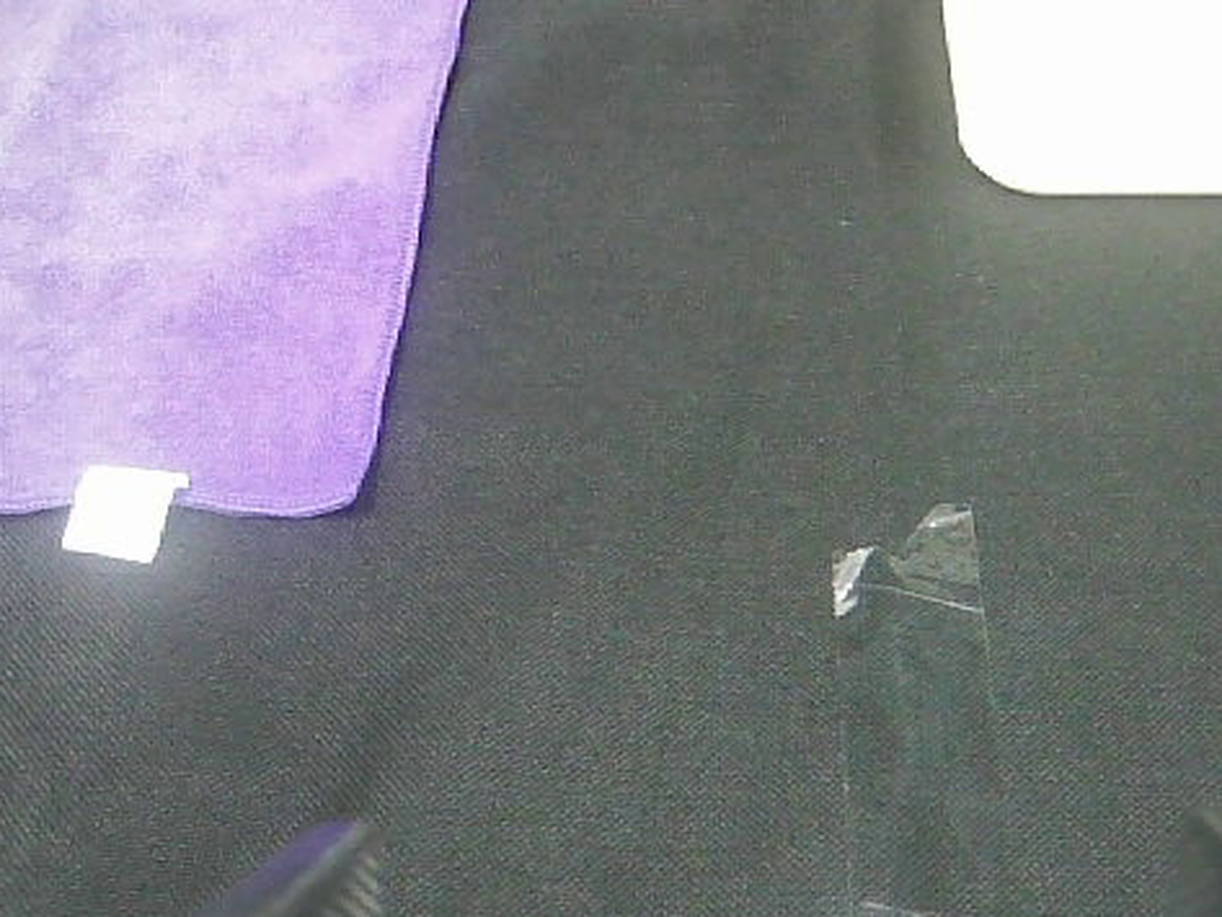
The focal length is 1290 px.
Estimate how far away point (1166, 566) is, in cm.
37.5
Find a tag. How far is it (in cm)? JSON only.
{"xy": [122, 512], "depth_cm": 38.3}
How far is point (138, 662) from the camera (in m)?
0.357
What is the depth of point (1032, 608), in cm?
36.8
